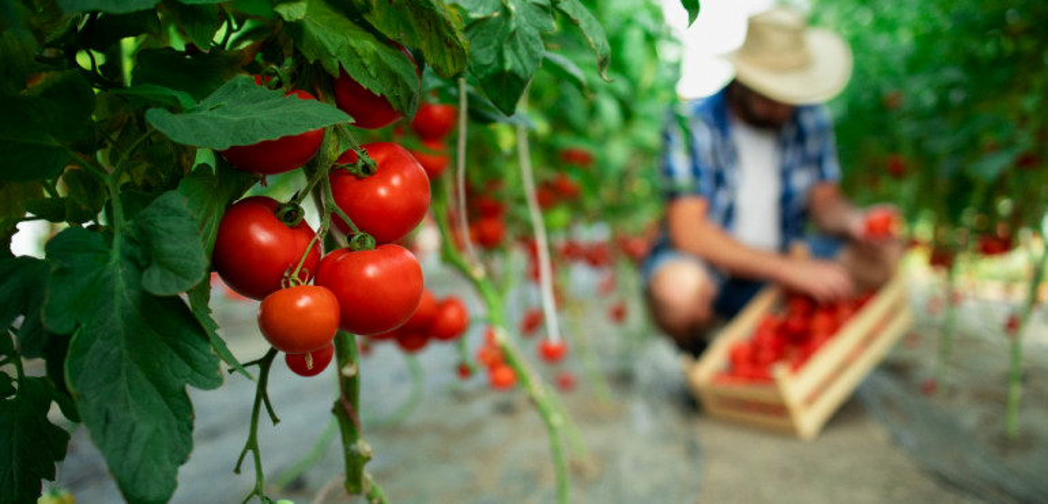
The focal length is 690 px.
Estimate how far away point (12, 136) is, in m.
0.44
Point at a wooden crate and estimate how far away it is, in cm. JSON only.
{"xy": [813, 378], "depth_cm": 142.4}
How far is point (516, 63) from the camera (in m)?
0.47
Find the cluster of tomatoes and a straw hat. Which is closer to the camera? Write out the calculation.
Cluster of tomatoes: pixel (349, 271), depth ≈ 47.7 cm
Straw hat: pixel (791, 59), depth ≈ 181.2 cm
Depths: 47.7 < 181.2
Closer to the camera: cluster of tomatoes
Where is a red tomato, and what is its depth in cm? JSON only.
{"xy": [373, 286], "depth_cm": 47.6}
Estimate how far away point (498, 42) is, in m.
0.48
